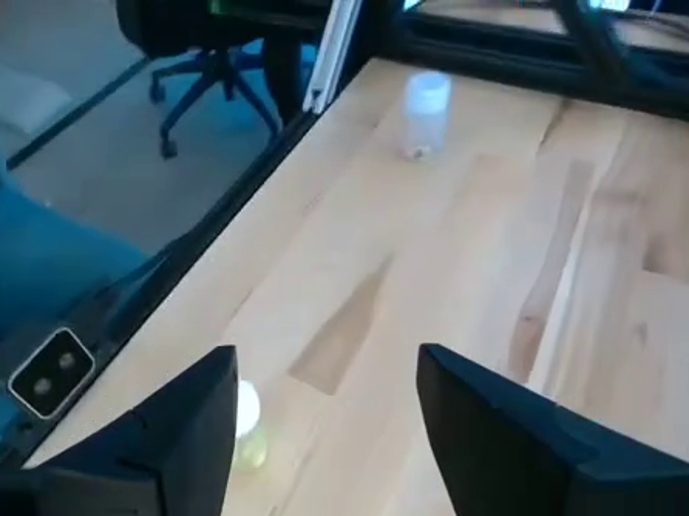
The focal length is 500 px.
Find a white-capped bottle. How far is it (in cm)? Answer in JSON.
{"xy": [427, 90], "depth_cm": 36.3}
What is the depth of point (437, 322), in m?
0.31
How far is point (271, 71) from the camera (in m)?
0.54
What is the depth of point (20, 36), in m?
1.80
